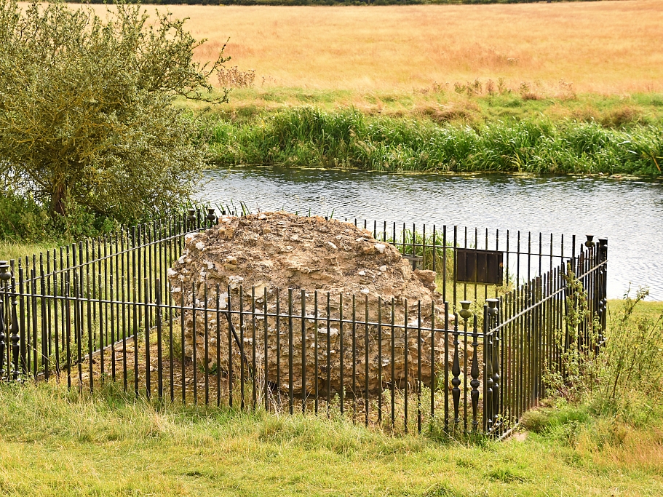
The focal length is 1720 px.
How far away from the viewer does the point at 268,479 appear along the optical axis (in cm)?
1128

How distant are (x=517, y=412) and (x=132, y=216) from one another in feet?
61.8

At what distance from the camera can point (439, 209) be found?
137 feet

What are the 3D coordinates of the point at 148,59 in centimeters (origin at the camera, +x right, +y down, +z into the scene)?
(-340, -352, 3196)

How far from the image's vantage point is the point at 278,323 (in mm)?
13653

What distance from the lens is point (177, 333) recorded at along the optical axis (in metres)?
18.3

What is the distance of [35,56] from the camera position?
2938 cm

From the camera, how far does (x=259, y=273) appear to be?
638 inches

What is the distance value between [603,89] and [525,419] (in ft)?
178

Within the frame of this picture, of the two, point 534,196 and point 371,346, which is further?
point 534,196

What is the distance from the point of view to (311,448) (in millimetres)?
12257

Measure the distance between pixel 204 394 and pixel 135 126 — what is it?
48.4 feet

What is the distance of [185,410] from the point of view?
1410 cm

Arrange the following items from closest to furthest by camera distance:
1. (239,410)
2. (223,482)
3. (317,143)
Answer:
(223,482) → (239,410) → (317,143)

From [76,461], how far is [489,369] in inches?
123

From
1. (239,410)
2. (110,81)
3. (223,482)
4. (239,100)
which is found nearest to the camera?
(223,482)

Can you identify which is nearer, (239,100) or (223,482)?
(223,482)

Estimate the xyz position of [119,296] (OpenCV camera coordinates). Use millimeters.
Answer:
(-2819, 639, 22869)

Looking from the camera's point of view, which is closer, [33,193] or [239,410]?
[239,410]

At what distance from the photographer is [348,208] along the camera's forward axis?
41.9 m

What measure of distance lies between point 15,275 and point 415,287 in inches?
366

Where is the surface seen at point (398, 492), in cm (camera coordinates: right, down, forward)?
(42, 152, 1076)

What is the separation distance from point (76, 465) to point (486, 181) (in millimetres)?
38806
